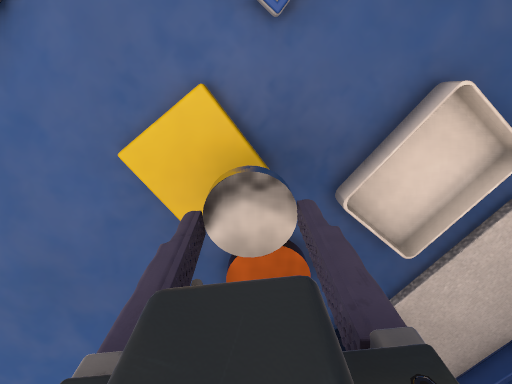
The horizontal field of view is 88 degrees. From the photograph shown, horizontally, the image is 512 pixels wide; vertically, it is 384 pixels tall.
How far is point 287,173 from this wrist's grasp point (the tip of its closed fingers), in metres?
0.103

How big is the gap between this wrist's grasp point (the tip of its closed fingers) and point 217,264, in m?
0.146

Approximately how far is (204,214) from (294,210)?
57 mm

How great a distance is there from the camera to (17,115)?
9.17 inches

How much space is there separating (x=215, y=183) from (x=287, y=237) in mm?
58

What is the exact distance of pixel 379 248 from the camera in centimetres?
29.2

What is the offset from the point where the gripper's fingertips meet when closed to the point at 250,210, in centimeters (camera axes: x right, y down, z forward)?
(0.0, -0.4, -0.2)

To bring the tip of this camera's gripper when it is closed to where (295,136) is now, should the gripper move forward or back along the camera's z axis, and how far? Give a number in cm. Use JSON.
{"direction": "forward", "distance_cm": 7.8}

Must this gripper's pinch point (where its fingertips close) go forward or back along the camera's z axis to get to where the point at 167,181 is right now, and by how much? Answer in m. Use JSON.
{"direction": "forward", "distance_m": 0.076}

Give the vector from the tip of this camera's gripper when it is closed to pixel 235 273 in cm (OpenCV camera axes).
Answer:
(-1.8, 6.9, 10.8)

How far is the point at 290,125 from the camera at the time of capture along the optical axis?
0.796ft

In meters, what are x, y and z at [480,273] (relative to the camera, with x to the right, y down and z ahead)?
(0.247, 0.090, 0.290)

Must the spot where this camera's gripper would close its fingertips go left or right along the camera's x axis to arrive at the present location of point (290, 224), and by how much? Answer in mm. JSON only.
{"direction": "right", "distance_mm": 26}

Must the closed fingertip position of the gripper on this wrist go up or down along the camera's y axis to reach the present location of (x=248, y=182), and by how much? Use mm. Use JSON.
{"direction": "up", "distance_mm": 22}

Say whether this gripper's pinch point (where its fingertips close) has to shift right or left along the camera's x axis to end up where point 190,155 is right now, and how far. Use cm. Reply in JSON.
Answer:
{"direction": "left", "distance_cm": 5.5}

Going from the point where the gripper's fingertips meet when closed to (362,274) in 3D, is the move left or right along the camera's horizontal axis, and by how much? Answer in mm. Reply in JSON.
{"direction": "right", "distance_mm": 41}

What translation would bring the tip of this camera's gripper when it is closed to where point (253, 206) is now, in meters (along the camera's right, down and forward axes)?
(0.002, -0.007, -0.003)

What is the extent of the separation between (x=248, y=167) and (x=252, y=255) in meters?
0.059

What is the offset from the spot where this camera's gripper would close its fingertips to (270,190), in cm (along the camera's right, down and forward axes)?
(1.2, -1.7, -0.7)

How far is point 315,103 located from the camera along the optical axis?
9.31 inches
